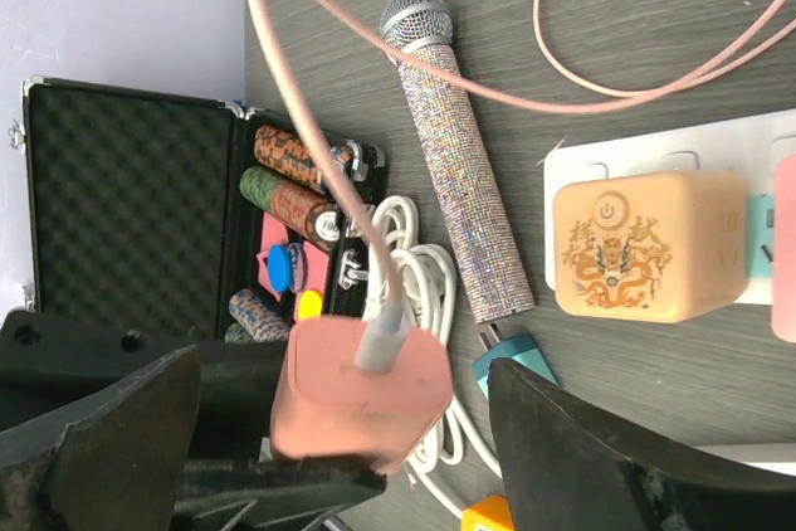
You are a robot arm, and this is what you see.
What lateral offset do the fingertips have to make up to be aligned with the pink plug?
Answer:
Right 0.1 in
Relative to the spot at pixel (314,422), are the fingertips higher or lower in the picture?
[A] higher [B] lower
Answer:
[A]
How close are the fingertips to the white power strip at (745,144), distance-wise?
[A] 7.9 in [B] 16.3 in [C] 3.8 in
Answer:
[A]
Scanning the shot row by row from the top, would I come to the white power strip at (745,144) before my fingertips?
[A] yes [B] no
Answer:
[A]
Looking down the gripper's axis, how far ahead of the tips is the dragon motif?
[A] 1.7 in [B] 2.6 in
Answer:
[B]
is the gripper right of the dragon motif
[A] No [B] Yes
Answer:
[A]
